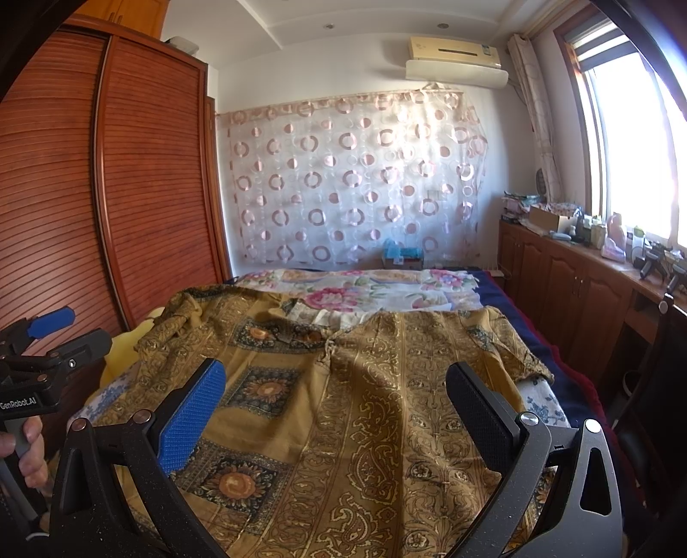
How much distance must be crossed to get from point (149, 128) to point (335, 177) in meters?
1.477

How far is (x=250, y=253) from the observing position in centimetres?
236.4

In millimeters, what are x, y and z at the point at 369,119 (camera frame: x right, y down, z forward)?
(260, -1310, 1790)

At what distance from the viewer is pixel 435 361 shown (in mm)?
368

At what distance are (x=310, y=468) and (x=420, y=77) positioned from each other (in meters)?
2.356

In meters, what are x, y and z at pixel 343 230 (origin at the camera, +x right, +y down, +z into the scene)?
(0.055, -0.455, 2.150)

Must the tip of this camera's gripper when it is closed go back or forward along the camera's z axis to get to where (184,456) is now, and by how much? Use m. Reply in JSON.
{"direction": "back", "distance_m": 0.066}

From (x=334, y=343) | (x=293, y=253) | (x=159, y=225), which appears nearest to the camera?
(x=334, y=343)

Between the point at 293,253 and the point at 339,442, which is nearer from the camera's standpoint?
the point at 339,442

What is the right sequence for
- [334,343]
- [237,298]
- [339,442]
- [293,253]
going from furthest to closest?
1. [293,253]
2. [237,298]
3. [334,343]
4. [339,442]

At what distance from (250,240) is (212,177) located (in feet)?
3.392

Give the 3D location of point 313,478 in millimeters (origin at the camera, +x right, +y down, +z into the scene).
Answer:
(-22, 186, 206)

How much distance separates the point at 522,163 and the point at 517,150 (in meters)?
0.126

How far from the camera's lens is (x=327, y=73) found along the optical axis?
5.552ft

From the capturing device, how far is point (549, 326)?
1.226 metres

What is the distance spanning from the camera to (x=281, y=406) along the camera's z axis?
0.988 feet

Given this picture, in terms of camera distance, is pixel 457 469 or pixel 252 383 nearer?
pixel 457 469

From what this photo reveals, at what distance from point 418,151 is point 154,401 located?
2153mm

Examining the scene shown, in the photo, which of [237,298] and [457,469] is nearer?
[457,469]

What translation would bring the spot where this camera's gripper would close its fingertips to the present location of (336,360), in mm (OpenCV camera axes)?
(-1, 74, 251)

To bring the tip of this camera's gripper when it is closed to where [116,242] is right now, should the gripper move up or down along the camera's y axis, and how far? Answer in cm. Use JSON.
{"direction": "up", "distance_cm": 19.4}

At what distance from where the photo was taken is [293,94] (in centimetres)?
179.8

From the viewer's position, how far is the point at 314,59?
1656 millimetres

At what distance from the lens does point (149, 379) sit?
0.328 meters

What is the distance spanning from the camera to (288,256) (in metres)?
2.305

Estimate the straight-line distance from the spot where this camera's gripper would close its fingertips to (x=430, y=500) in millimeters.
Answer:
177

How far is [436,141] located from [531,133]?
955 mm
